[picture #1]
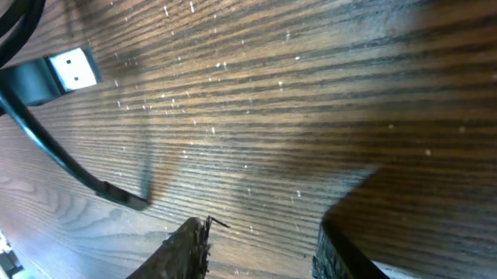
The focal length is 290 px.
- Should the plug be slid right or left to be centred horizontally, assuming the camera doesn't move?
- right
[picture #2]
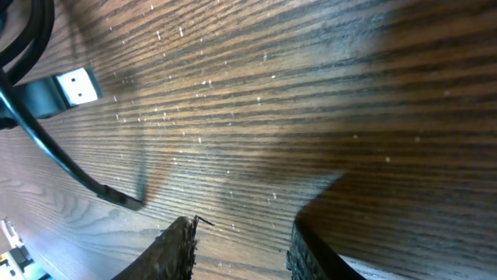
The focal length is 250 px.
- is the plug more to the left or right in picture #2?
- left
